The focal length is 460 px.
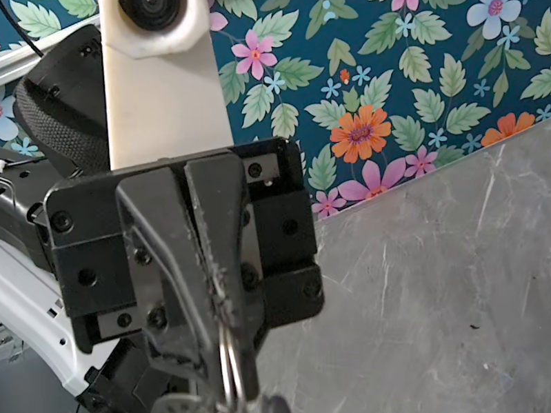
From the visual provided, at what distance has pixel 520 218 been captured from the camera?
0.634 metres

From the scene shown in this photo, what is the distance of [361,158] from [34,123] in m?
0.637

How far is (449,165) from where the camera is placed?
769mm

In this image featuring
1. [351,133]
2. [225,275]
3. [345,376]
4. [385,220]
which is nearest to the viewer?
[225,275]

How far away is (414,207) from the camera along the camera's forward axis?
71.5cm

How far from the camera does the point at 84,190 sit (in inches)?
6.26

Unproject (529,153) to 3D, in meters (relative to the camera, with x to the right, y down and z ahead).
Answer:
(0.376, -0.079, 0.729)

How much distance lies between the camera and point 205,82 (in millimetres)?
171

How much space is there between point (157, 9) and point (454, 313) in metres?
0.507

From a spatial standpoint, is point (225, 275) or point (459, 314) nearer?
point (225, 275)

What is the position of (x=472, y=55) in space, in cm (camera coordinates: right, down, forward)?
(31.7, -23.3, 76.5)

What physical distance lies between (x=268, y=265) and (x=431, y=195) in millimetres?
583

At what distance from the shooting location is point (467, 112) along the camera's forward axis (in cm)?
81.2

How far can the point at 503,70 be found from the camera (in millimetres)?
790

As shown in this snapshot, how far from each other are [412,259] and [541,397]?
21.0 centimetres

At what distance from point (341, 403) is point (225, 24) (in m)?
0.481

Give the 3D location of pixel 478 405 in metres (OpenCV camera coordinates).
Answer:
(0.188, 0.171, 0.478)

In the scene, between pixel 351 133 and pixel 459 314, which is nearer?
pixel 459 314

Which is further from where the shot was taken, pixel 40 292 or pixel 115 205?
pixel 40 292

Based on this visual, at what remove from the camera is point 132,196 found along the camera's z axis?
0.490ft

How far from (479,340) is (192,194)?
0.464 meters

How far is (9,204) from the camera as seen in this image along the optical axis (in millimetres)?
298

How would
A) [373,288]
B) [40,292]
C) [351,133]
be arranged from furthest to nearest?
[351,133], [373,288], [40,292]
